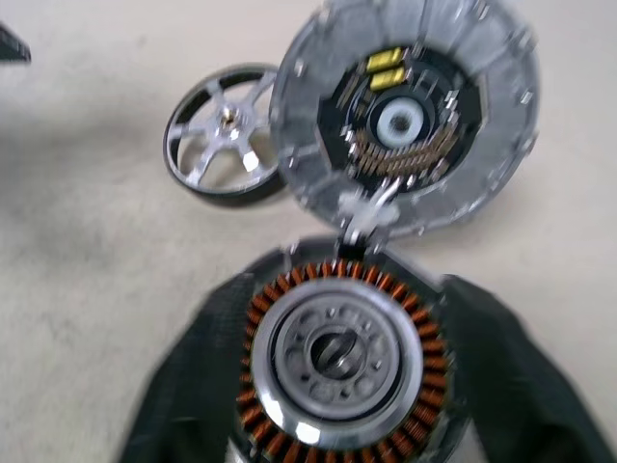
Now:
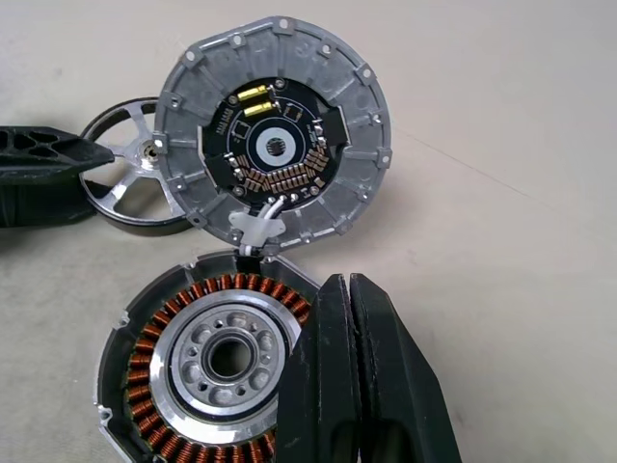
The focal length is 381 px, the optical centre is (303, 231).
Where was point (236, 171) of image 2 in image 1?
[352, 148]
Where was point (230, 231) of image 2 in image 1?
[338, 214]
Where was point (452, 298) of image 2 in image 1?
[573, 306]
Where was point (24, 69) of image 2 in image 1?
[112, 36]
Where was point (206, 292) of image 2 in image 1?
[306, 278]
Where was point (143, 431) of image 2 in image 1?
[247, 422]
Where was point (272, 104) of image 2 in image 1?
[404, 74]
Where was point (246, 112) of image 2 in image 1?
[373, 82]
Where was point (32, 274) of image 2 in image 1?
[122, 244]
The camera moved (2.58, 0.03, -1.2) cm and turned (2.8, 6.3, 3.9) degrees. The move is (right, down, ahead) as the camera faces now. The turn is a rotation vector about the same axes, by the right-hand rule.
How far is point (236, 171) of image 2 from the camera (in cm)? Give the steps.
In image 1: (352, 148)
Lens distortion: small
Corrected for the turn = (352, 148) rotated by (-2.8, -6.3, -3.9) degrees = (305, 166)
Parallax in x = 305 - 236 = 69 px
Pixels from centre = 305 - 303 = 2 px
Depth = (focal length * move right - pixels from centre * move ahead) / parallax = (381 * 2.58 - 2 * (-1.2)) / 69 = (982.98 - (-2.4)) / 69 = 985.38 / 69 = 14.3 cm
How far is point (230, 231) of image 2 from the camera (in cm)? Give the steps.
In image 1: (338, 214)
Lens distortion: small
Corrected for the turn = (338, 214) rotated by (-2.8, -6.3, -3.9) degrees = (295, 232)
Parallax in x = 295 - 230 = 65 px
Pixels from centre = 295 - 303 = -8 px
Depth = (focal length * move right - pixels from centre * move ahead) / parallax = (381 * 2.58 - (-8) * (-1.2)) / 65 = (982.98 - 9.6) / 65 = 973.38 / 65 = 15.0 cm
